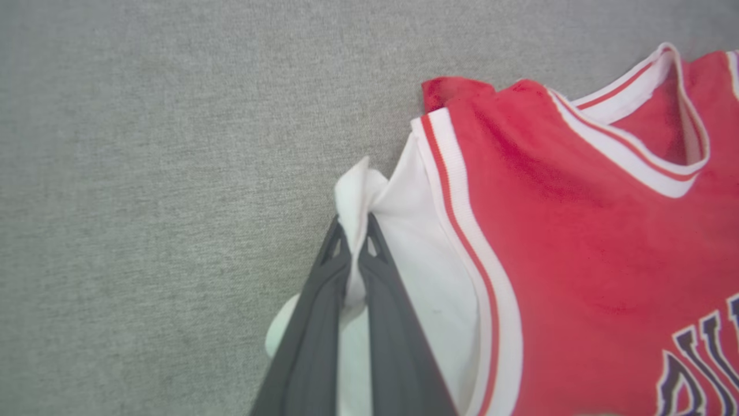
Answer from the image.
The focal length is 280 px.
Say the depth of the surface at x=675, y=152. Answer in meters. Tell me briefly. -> The surface at x=675, y=152 lies at roughly 0.173 m from the camera.
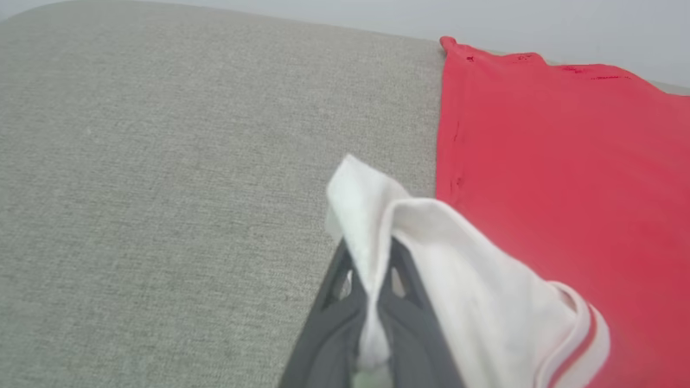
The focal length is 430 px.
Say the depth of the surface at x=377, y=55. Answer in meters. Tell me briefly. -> The surface at x=377, y=55 lies at roughly 0.396 m from the camera.
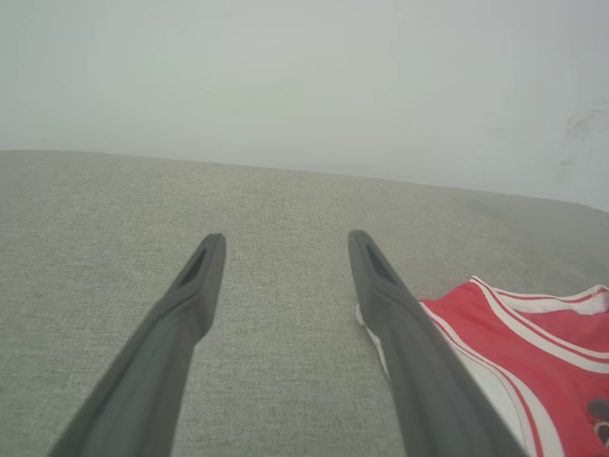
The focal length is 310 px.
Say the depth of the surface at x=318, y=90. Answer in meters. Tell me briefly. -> The surface at x=318, y=90 lies at roughly 0.561 m from the camera.
